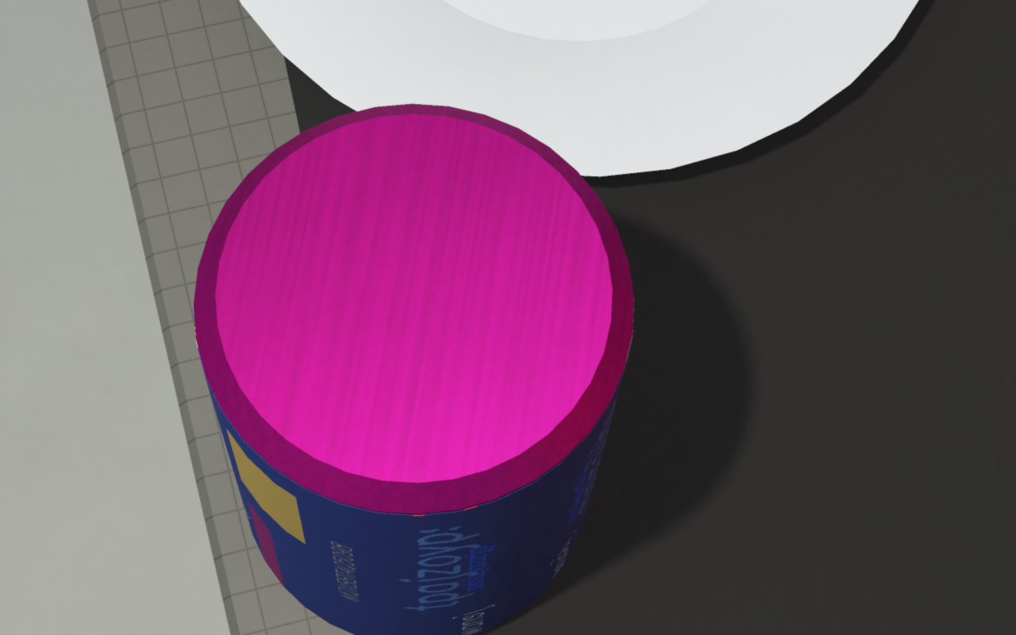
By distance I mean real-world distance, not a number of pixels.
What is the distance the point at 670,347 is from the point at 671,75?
0.208 feet

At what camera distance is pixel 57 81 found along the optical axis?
3.989 ft

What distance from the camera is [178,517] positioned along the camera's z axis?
112.4 cm

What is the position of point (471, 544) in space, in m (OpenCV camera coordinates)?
(-0.006, 0.039, 0.356)

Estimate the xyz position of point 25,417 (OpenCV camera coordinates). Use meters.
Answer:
(-0.268, 0.055, 1.141)

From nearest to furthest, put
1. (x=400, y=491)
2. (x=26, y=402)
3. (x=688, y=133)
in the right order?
(x=400, y=491)
(x=688, y=133)
(x=26, y=402)

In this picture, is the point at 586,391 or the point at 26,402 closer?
the point at 586,391

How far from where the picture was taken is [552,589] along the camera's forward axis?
437 millimetres

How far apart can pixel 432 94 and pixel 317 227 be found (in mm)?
125

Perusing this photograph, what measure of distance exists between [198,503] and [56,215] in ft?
0.635

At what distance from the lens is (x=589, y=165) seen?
1.499ft

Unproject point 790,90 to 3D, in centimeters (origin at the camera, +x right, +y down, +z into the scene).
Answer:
(6.4, -5.2, 46.6)

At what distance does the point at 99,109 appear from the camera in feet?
3.971

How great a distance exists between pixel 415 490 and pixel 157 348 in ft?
2.782

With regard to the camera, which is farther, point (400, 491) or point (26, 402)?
point (26, 402)

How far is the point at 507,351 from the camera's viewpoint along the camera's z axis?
33.8 cm

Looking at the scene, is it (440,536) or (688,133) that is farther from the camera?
(688,133)

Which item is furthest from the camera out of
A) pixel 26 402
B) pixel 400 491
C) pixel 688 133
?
pixel 26 402

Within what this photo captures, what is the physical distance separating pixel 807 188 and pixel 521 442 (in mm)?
163

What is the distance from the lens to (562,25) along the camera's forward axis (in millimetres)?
481

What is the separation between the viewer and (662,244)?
466mm

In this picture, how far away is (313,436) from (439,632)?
0.098m

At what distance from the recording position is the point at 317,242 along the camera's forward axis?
0.344 metres
